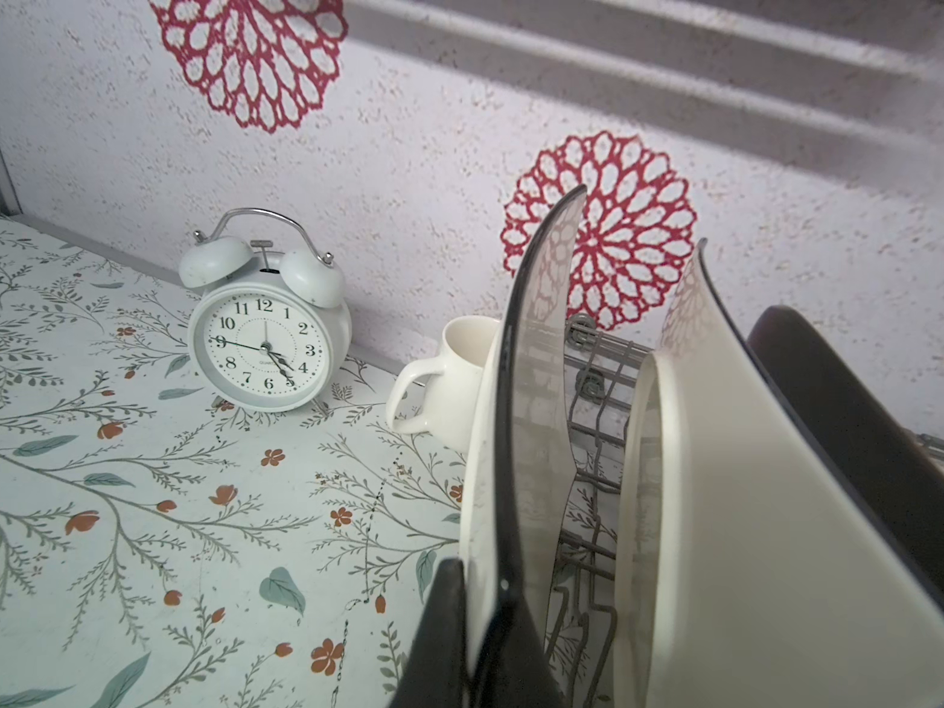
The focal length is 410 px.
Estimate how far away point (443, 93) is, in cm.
34.9
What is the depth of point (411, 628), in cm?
24.1
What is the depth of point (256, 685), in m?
0.205
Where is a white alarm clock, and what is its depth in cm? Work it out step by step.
Location: (270, 328)
Opposite edges: (190, 318), (343, 299)
Span in the image = sqrt((343 - 190)**2 + (318 - 299)**2) = 154 px
True span ~ 10.7 cm
Depth = focal length * true span / span in the image = 410 * 10.7 / 154 = 28.5 cm
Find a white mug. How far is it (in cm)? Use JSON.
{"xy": [466, 335], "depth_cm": 36.5}
